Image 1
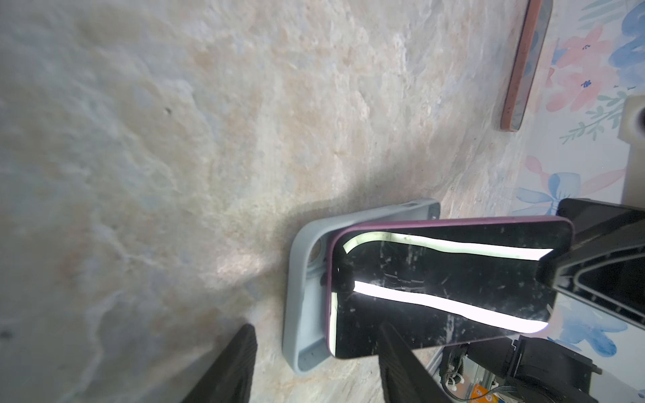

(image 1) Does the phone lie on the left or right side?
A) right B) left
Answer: A
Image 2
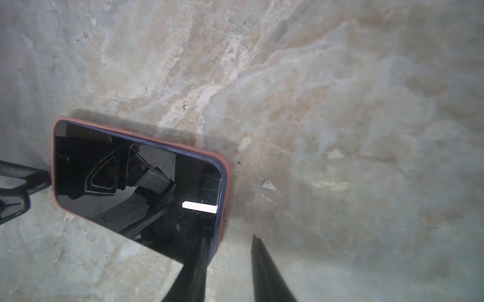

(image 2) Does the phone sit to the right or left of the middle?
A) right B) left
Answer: B
